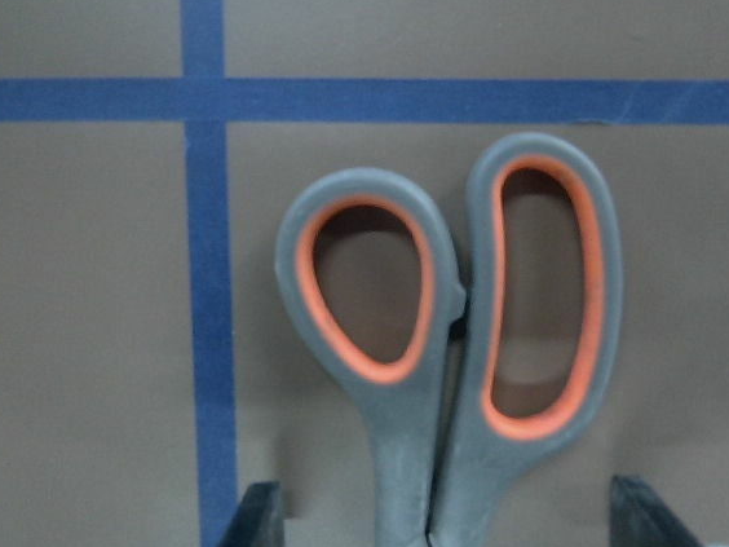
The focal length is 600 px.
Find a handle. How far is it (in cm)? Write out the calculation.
Position in the image: (491, 444)
Opposite edges: (466, 356), (609, 372)
Size in pixels = sqrt((609 - 466)**2 + (372 - 356)**2) = 144 px
Real size ~ 3.5 cm
Depth = focal length * real size / size in pixels = 600 * 3.5 / 144 = 14.6 cm
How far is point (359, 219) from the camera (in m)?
0.14
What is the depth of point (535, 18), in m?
0.14
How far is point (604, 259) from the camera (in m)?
0.14
